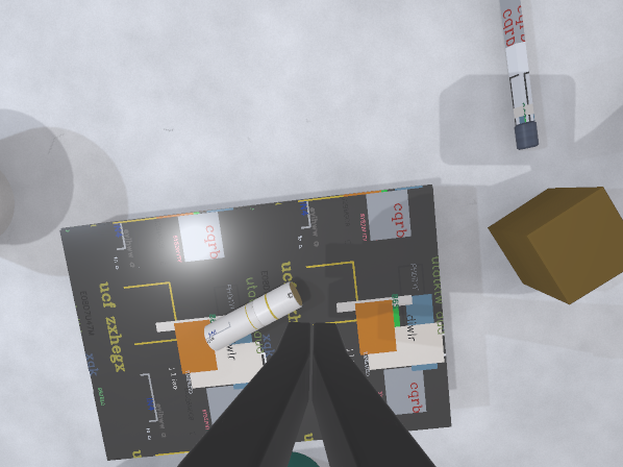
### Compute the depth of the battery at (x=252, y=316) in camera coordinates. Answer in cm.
16.9

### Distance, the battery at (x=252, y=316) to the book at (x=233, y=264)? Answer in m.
0.030

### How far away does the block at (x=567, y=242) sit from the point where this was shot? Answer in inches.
6.5

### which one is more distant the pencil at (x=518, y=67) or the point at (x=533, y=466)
point at (x=533, y=466)

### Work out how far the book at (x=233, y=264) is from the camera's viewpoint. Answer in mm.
181

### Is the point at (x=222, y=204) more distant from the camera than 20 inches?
nope

